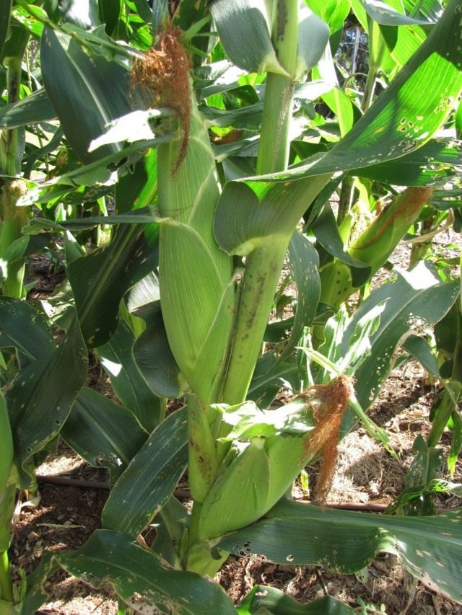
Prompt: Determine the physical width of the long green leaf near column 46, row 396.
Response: 6.0 centimeters.

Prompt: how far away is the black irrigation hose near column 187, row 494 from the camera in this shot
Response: 108.6 centimeters.

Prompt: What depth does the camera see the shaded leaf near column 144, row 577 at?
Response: 71.2 centimeters.

